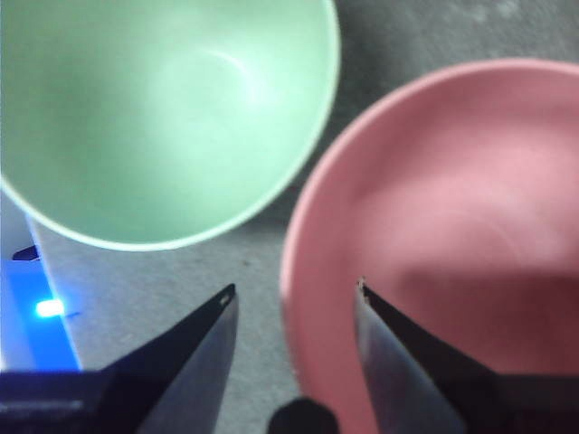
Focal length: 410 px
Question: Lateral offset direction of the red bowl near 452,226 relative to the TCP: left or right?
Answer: right

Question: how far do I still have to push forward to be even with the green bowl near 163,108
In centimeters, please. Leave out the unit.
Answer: 11.6

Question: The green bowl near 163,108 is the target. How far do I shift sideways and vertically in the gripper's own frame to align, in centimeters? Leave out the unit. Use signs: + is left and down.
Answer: [+7.3, -4.6]

